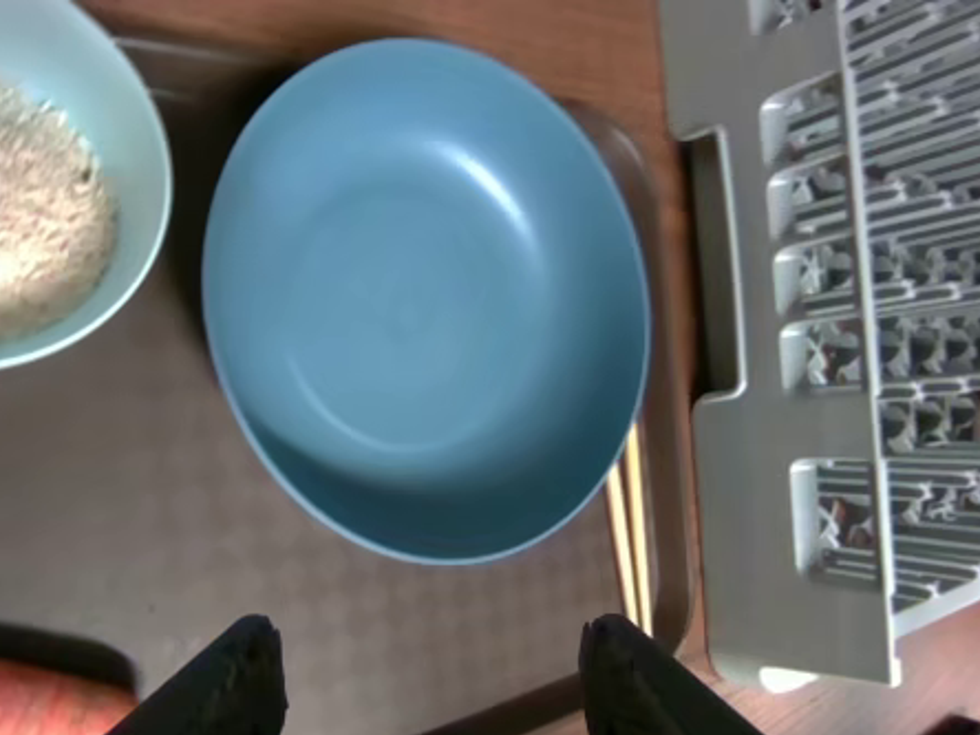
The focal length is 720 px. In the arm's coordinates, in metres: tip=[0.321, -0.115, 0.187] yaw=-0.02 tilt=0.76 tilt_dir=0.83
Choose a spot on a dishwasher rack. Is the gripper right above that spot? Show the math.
Dishwasher rack: pixel (855, 510)
Going straight down, the gripper lands at: (140, 528)
Offset right in the image ≈ 0.324 m
Offset up in the image ≈ 0.003 m
Image right, in the arm's axes = (cos(yaw), sin(yaw)) = (cos(-0.02), sin(-0.02)) = (1.000, -0.020)
Image up, in the arm's axes = (-sin(yaw), cos(yaw)) = (0.020, 1.000)
Move = offset right * image right + offset up * image up = 0.324 * (1.000, -0.020) + 0.003 * (0.020, 1.000) = (0.324, -0.003) m
Target = tip + move = (0.321, -0.115) + (0.324, -0.003) = (0.645, -0.118) m
Length of the move = sqrt(0.324^2 + (-0.003)^2) = 0.324 m
Lined up (within 0.02 m)? 0.324 >= 0.02, so no
